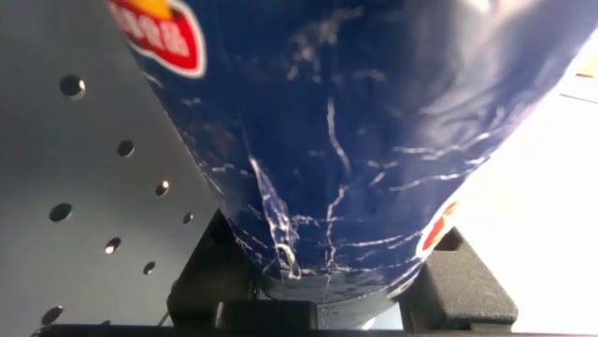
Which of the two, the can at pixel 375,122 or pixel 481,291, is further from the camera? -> pixel 481,291
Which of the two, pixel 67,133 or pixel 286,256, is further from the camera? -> pixel 67,133
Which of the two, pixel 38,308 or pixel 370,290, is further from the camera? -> pixel 38,308
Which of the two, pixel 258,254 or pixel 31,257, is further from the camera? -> pixel 31,257
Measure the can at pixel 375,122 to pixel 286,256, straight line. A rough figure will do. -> 37 millimeters
